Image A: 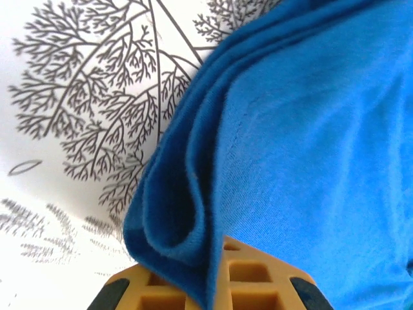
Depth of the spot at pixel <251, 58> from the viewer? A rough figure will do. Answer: Around 3 in
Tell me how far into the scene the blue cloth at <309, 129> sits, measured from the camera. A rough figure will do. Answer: Around 4 in
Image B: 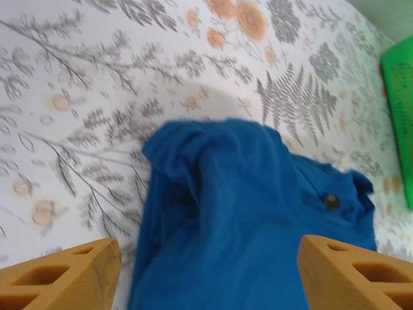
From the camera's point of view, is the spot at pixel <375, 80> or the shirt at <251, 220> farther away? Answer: The spot at pixel <375, 80>
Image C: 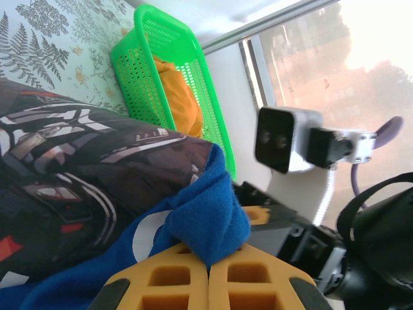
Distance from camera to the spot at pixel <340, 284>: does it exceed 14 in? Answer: No
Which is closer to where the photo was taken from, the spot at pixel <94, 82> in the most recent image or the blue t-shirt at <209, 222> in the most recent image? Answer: The blue t-shirt at <209, 222> in the most recent image
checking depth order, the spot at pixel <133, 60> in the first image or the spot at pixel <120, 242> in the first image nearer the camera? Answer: The spot at pixel <133, 60> in the first image
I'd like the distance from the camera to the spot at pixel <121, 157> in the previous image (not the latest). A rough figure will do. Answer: Around 7 in
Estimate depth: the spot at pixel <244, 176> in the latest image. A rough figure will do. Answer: Around 34 in
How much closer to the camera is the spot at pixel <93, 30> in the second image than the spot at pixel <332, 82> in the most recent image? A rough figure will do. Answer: 22 in
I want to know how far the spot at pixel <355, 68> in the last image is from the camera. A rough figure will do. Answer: Around 28 in
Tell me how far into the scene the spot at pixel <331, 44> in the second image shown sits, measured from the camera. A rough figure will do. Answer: Around 14 in
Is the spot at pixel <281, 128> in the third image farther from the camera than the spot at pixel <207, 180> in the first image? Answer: Yes
